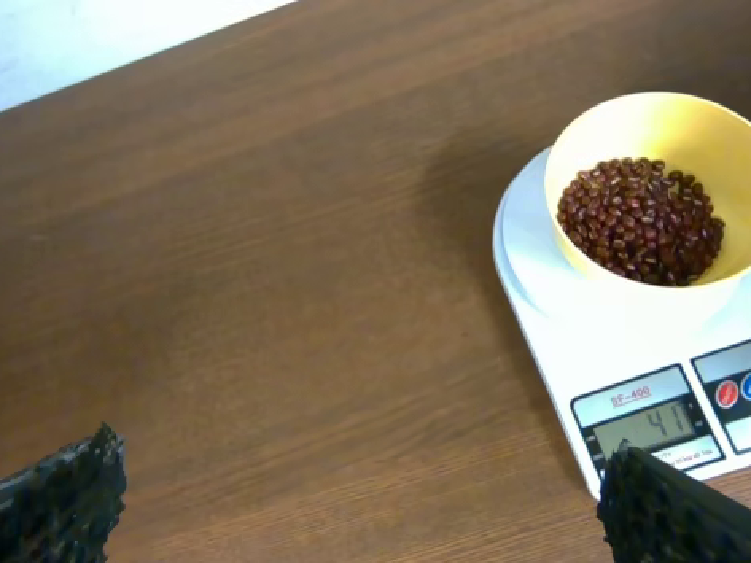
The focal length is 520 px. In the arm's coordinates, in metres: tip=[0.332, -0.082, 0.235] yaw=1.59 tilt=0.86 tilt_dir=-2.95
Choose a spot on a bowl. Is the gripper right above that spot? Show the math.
Bowl: pixel (667, 207)
Where the gripper would land: (443, 489)
Error right in the image ≈ 0.141 m
Error up in the image ≈ 0.154 m
Image right, in the arm's axes = (cos(yaw), sin(yaw)) = (cos(1.59), sin(1.59)) = (-0.019, 1.000)
Image up, in the arm's axes = (-sin(yaw), cos(yaw)) = (-1.000, -0.019)
Move = error right × image right + error up × image up = 0.141 × (-0.019, 1.000) + 0.154 × (-1.000, -0.019) = (-0.157, 0.138) m
Goal = tip + move = (0.332, -0.082) + (-0.157, 0.138) = (0.175, 0.056) m
Distance to move = √((-0.157)² + 0.138²) = 0.209 m
Lined up (within 0.02 m)? 0.209 ≥ 0.02, so no
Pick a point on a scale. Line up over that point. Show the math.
Scale: pixel (689, 366)
Where the gripper would land: (443, 489)
Error right in the image ≈ 0.145 m
Error up in the image ≈ 0.066 m
Image right, in the arm's axes = (cos(yaw), sin(yaw)) = (cos(1.59), sin(1.59)) = (-0.019, 1.000)
Image up, in the arm's axes = (-sin(yaw), cos(yaw)) = (-1.000, -0.019)
Move = error right × image right + error up × image up = 0.145 × (-0.019, 1.000) + 0.066 × (-1.000, -0.019) = (-0.069, 0.144) m
Goal = tip + move = (0.332, -0.082) + (-0.069, 0.144) = (0.263, 0.062) m
Distance to move = √((-0.069)² + 0.144²) = 0.160 m
Lined up already (within 0.02 m)? 0.160 ≥ 0.02, so no
